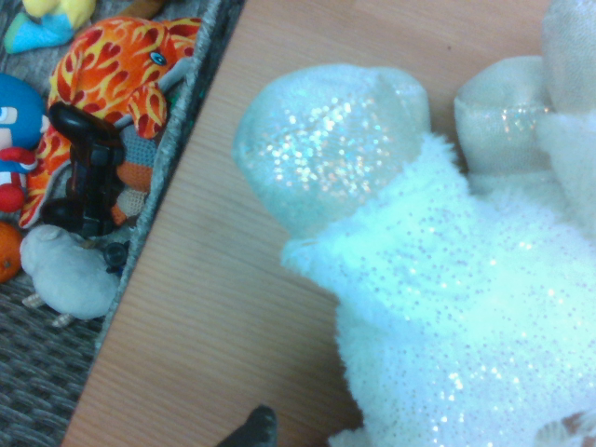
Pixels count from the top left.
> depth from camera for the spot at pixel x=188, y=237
20.0 centimetres.
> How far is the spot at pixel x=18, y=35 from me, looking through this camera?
63.4 centimetres.
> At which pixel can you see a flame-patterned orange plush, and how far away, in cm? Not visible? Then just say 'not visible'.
x=116, y=70, 57.8 centimetres
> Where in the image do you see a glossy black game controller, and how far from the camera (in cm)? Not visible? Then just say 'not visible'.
x=91, y=163, 57.7 centimetres
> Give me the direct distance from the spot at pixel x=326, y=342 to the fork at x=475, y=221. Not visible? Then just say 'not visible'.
not visible
